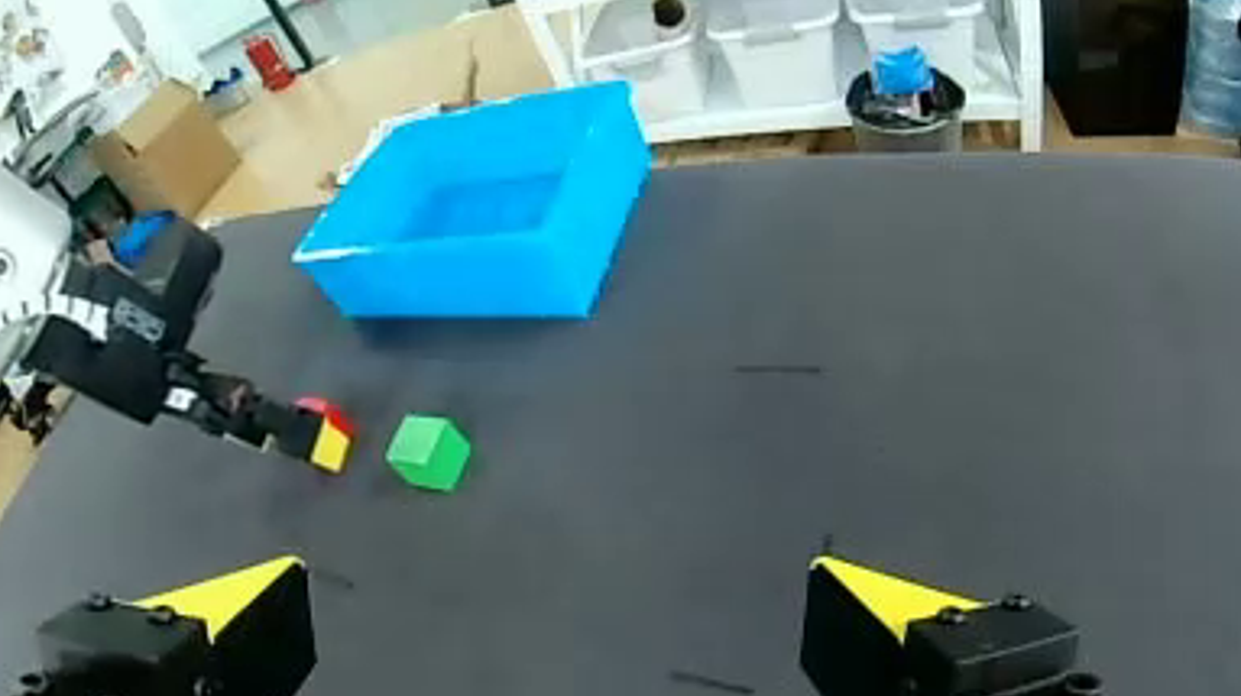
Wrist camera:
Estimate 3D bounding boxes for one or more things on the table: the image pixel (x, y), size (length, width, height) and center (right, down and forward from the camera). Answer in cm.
green cube: [432, 454]; [3.3, 3.3, 2.8]; [-10.4, 6.2, 36.5] cm

